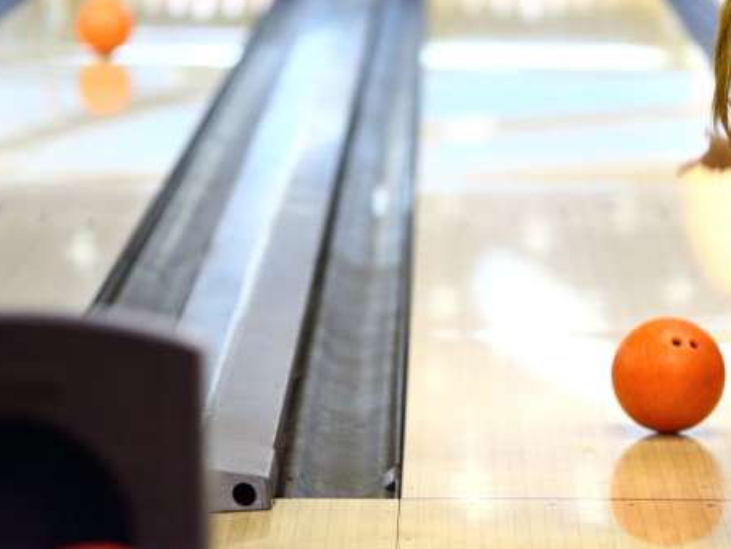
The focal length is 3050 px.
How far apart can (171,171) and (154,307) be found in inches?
61.7

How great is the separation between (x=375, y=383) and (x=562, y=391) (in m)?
0.49

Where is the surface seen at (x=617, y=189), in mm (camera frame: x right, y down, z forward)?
(669, -225, 8100)

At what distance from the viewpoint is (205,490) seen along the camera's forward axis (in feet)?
8.00

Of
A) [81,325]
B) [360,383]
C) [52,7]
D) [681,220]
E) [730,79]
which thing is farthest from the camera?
[52,7]

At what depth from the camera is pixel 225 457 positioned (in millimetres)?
4889

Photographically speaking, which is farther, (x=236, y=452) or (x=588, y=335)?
(x=588, y=335)

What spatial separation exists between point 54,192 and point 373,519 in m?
3.33

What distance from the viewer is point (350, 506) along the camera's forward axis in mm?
4800

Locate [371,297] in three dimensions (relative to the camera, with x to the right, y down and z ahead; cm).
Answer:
(1, 5, 701)

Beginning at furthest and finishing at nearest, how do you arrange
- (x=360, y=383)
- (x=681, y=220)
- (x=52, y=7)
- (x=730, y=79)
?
(x=52, y=7), (x=681, y=220), (x=360, y=383), (x=730, y=79)

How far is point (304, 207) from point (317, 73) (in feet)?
8.55

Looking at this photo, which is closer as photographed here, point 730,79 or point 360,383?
point 730,79

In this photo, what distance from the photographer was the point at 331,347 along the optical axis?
6.38 meters

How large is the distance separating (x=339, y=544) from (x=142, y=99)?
518 cm

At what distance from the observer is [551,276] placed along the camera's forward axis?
6.92 meters

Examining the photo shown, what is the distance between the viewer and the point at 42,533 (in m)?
2.45

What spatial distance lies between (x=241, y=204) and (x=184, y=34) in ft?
11.7

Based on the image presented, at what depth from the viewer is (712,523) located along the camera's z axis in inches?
184

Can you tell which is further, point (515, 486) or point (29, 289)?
point (29, 289)

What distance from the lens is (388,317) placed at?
678 centimetres

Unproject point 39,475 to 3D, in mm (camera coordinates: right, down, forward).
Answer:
(-260, 160, 2439)

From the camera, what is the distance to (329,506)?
15.7 ft
